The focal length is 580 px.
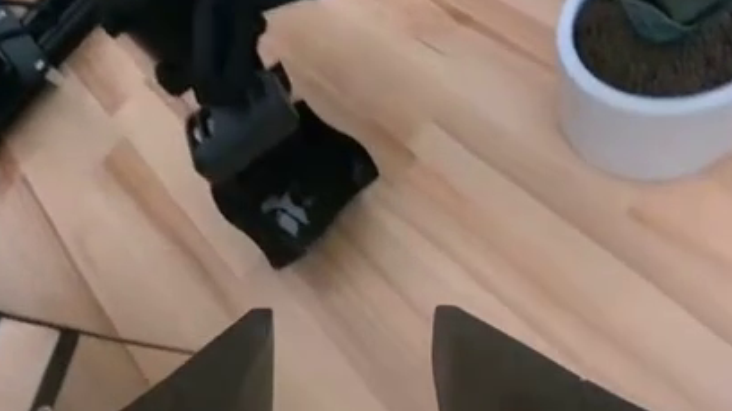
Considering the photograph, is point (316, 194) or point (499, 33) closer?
point (316, 194)

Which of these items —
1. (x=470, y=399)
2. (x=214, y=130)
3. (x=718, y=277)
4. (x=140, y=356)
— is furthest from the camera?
(x=140, y=356)

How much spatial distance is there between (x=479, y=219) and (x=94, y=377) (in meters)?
0.285

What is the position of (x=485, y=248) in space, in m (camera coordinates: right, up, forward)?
(0.067, -0.025, 0.340)

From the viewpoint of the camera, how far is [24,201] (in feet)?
1.560

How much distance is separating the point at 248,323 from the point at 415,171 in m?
0.287

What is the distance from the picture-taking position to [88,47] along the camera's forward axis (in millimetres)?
522

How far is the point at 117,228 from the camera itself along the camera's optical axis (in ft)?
1.414

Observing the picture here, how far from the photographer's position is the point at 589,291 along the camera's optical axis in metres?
0.315

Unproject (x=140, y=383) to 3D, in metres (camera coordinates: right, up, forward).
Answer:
(-0.153, -0.121, 0.375)

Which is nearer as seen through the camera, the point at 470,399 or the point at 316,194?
the point at 470,399

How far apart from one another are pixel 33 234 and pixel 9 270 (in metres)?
0.035

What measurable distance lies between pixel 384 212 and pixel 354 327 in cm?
7.4

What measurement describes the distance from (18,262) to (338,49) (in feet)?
1.026

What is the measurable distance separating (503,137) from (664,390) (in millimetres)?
161

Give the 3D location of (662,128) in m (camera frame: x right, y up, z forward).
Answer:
(0.130, 0.034, 0.274)

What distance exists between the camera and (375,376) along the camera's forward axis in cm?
33.1

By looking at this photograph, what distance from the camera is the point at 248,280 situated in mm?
379

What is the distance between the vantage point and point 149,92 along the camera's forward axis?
1.557ft

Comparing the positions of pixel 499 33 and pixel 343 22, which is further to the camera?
pixel 343 22

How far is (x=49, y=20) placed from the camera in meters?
0.529

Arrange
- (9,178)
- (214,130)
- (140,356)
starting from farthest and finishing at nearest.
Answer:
1. (9,178)
2. (140,356)
3. (214,130)

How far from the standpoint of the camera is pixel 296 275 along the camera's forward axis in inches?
14.57
